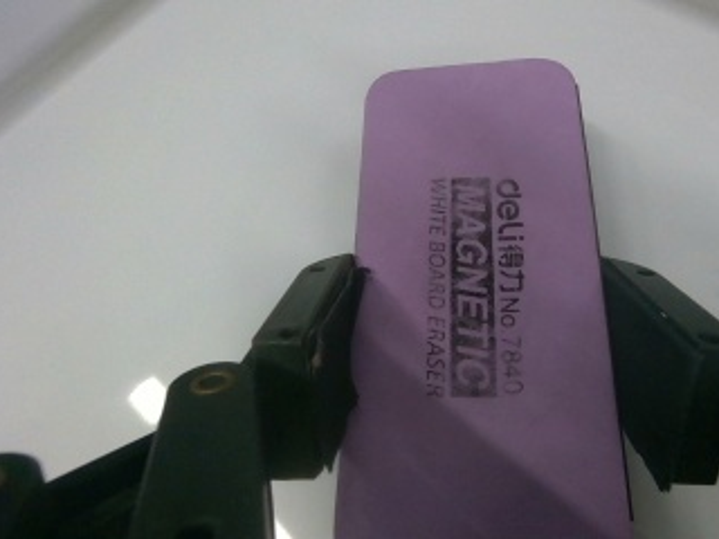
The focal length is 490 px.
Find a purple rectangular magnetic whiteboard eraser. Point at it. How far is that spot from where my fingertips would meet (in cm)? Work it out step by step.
Where the fingertips would meet: pixel (464, 297), depth ≈ 11.2 cm
Purple rectangular magnetic whiteboard eraser: pixel (481, 454), depth ≈ 7.7 cm
Forward = object depth - fingertip depth = 7.7 - 11.2 = -3.5 cm
Right of the fingertips ≈ 0.0 cm
Down from the fingertips ≈ 2.3 cm
Distance = √(forward² + right² + down²) = √((-3.5)² + 0.0² + 2.3²) = 4.2 cm
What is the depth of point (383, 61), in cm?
16.0
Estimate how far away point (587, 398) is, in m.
0.077
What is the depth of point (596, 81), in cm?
14.6
